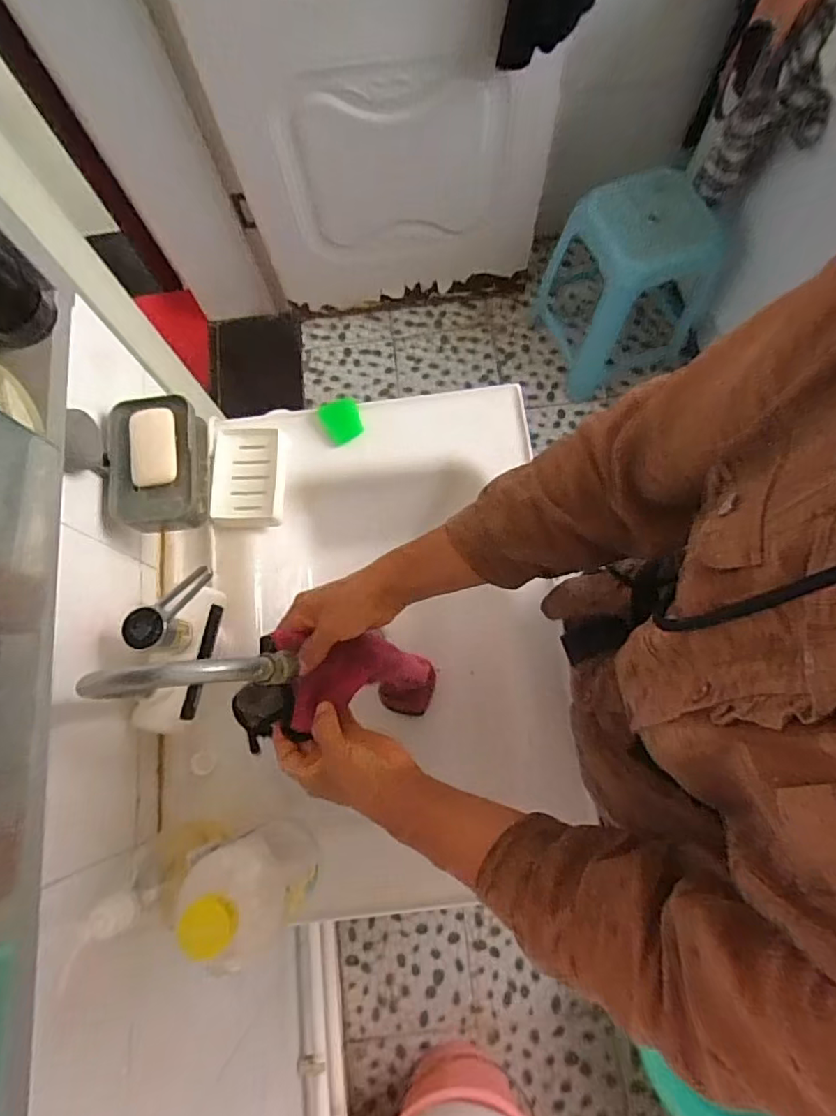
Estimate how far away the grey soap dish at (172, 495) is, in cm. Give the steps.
Edges: (157, 397), (157, 533)
Physical span ≈ 14.5 cm
Apparent span = 533 - 397 = 136 px
Focal length ≈ 550 px
Distance = focal length · physical span / apparent span = 550 · 14.5 / 136 = 58.6 cm
